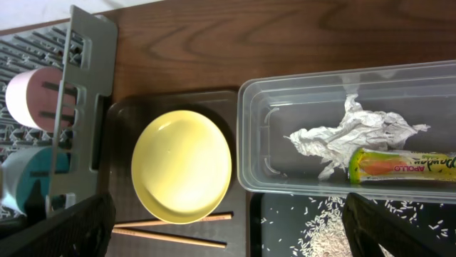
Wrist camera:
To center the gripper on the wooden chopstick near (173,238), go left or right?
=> Easy: left.
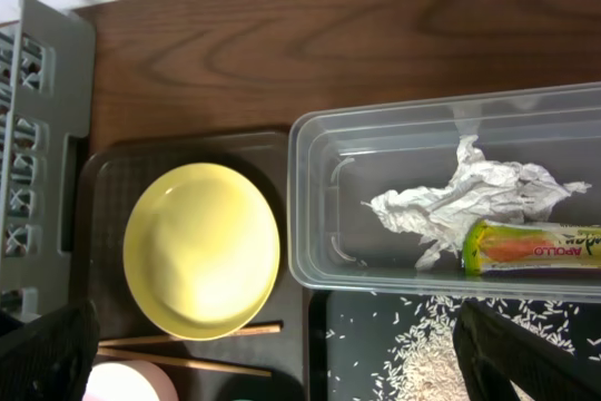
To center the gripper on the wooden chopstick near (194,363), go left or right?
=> Easy: left.
